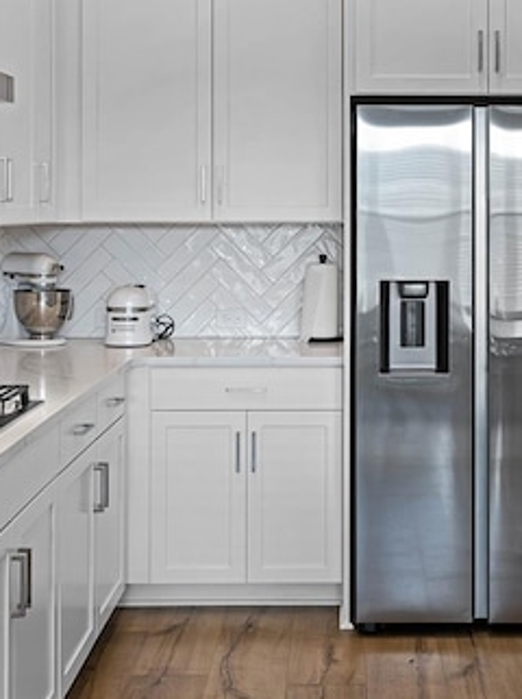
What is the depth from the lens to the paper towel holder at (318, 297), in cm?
408.6
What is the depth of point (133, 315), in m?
3.965
